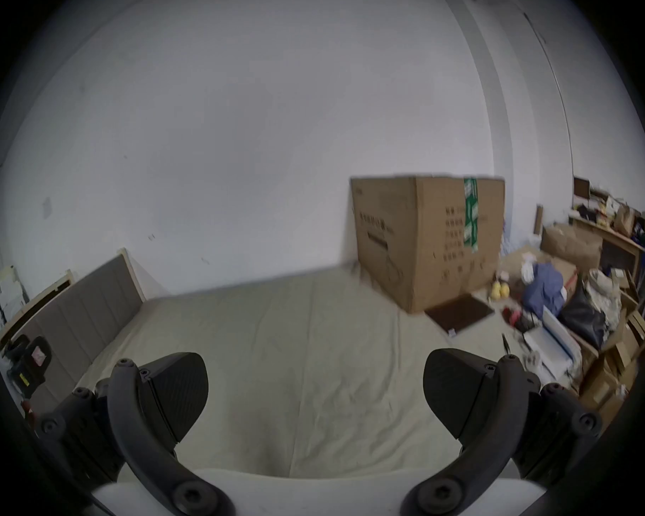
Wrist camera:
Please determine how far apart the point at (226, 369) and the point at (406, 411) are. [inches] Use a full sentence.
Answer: The Euclidean distance from the point at (226, 369) to the point at (406, 411) measures 21.6 in.
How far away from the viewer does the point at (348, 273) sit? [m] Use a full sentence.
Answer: Looking through the camera, the point at (348, 273) is about 1.121 m away.
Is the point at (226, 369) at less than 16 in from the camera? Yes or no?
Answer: no
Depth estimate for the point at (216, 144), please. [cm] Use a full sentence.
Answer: From the viewpoint of this photo, the point at (216, 144) is 83.9 cm away.
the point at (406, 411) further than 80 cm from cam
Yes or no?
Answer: no
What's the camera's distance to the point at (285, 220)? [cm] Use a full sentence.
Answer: The camera sees the point at (285, 220) at a depth of 103.5 cm.
